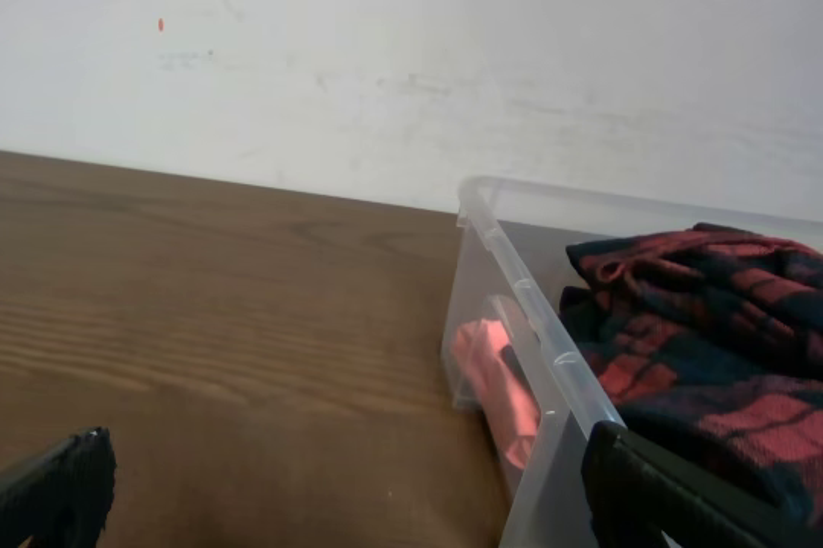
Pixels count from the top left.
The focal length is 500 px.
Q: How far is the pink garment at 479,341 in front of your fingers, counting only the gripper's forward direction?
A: 0.187 metres ahead.
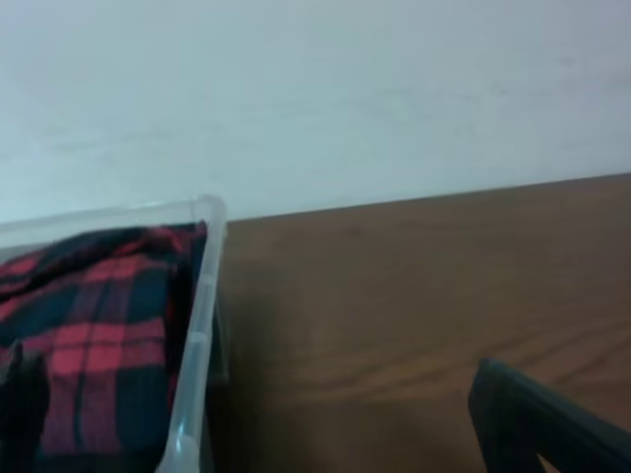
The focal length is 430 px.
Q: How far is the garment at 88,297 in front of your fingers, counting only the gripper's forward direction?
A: 0.108 metres ahead.
